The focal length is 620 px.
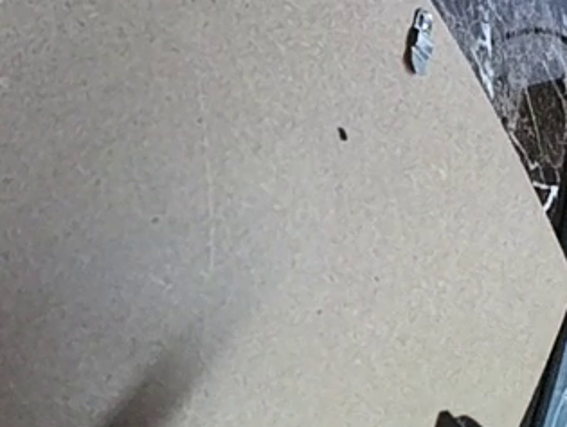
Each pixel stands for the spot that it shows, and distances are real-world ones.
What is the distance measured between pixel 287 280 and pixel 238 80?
0.052 meters

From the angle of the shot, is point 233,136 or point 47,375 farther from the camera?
point 233,136

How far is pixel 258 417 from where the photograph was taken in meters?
0.149

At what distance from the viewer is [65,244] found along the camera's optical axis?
4.56 inches

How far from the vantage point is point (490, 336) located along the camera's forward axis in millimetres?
231

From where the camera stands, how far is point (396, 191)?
0.631 ft

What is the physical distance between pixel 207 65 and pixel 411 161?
0.085 meters

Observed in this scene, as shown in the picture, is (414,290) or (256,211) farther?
(414,290)

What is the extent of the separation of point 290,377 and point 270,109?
0.069 metres

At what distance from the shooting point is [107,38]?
124 mm

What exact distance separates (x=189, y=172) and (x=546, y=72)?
0.303 metres

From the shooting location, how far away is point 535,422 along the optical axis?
30.8cm

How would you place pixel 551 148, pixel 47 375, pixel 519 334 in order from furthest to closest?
pixel 551 148 > pixel 519 334 > pixel 47 375

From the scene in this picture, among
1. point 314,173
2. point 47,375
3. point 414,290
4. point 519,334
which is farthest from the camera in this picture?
point 519,334

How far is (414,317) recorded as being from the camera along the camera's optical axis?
19.6cm

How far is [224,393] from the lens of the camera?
14.1 cm

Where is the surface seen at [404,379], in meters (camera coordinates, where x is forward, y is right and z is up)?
(0.191, 0.039, -0.053)

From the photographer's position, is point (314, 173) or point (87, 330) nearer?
point (87, 330)

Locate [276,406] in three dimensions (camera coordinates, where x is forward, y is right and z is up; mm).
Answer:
(153, -1, -49)

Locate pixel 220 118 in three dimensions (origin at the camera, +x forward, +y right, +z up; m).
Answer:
(0.145, -0.015, 0.023)

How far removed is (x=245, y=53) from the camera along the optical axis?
0.497 ft

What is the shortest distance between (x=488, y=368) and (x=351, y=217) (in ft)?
0.331
